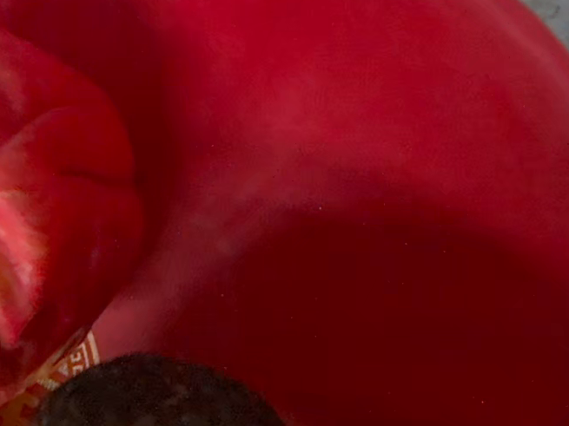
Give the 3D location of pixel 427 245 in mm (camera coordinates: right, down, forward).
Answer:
(22, 4, 106)

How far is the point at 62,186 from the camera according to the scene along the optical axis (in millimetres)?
85

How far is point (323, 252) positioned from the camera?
0.399ft

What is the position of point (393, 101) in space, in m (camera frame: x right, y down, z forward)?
(0.017, -0.018, 0.102)

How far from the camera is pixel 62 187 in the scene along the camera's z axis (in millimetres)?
85

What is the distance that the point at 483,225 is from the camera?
0.324 feet

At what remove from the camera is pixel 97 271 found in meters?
0.10

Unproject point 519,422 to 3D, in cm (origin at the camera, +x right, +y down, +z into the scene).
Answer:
(3.1, 2.7, 9.5)

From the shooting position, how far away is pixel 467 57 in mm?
92

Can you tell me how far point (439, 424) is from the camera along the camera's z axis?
0.345 feet

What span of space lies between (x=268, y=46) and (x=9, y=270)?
2.34 inches

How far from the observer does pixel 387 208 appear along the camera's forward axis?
11.0 centimetres

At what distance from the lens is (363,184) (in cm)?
11.2
